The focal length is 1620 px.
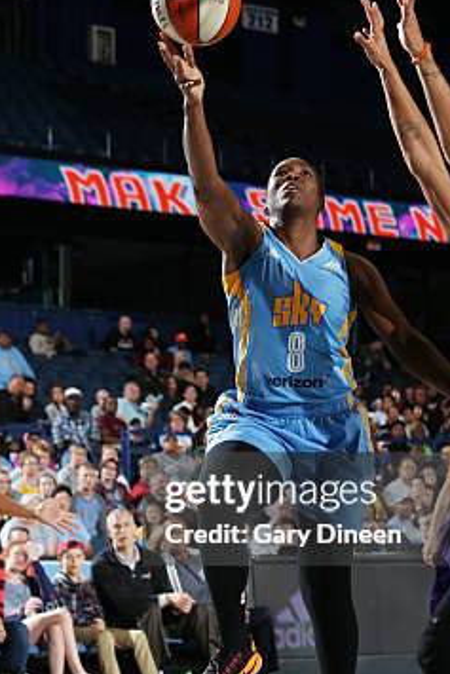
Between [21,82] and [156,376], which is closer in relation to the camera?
[156,376]

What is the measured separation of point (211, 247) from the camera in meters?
29.6

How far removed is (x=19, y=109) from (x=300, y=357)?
20.2 m

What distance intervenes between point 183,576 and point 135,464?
4022 millimetres

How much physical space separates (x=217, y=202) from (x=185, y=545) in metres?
8.83

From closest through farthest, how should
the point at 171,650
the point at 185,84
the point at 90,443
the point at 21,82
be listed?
the point at 185,84 → the point at 171,650 → the point at 90,443 → the point at 21,82

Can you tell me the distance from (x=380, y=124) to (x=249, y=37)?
3.22m

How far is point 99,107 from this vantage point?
87.4 ft

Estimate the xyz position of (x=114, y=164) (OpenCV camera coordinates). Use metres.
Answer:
(-1.69, -2.65, 24.88)

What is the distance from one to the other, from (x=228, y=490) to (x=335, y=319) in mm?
748

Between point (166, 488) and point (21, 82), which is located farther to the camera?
point (21, 82)

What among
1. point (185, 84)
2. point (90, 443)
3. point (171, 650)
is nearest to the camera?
point (185, 84)

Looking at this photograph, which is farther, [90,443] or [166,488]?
[90,443]

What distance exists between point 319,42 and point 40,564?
20223 millimetres

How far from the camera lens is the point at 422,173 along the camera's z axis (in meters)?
5.95

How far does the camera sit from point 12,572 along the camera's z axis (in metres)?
13.1

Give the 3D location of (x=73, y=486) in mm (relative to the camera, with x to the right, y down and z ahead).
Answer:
(-1383, 1366, 14807)

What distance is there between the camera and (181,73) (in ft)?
18.8

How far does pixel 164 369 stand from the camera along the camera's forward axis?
22230 mm

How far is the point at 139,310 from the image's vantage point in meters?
28.3

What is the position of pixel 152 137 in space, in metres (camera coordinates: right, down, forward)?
(-1.18, -3.26, 26.54)

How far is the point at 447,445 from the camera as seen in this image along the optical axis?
67.1 feet

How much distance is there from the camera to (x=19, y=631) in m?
12.5
